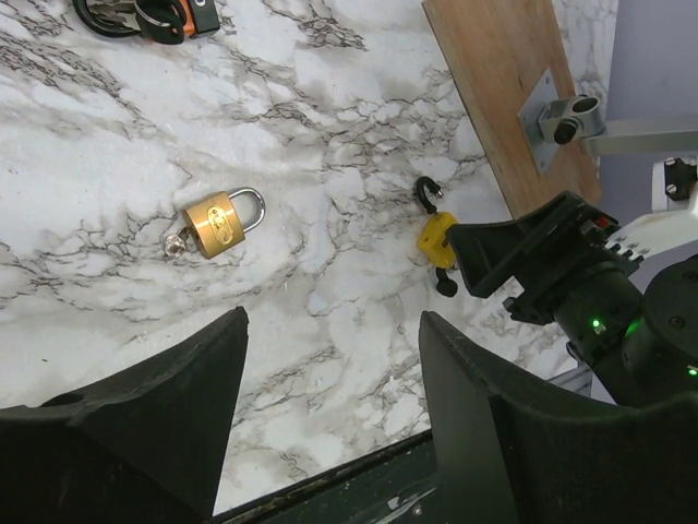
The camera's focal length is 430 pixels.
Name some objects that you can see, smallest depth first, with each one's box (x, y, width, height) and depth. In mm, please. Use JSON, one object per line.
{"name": "brass padlock", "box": [165, 188, 101, 71], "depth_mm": 280}
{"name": "wooden board", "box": [424, 0, 177, 217], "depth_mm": 469}

